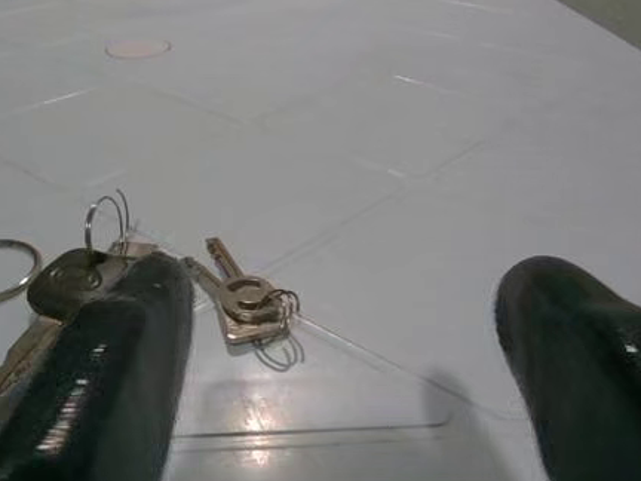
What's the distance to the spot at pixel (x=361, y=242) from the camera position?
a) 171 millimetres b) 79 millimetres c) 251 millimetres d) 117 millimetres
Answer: c) 251 millimetres
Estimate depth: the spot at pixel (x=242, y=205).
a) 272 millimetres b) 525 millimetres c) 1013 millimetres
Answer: a) 272 millimetres
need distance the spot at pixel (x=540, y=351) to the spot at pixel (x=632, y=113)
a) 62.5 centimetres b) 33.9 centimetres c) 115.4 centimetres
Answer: b) 33.9 centimetres
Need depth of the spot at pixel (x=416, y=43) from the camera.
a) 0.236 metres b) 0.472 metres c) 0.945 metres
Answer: b) 0.472 metres
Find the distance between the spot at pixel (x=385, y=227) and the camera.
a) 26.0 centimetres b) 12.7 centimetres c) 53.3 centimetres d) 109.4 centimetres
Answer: a) 26.0 centimetres
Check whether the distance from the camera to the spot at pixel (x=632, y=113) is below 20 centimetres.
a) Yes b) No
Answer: b) No
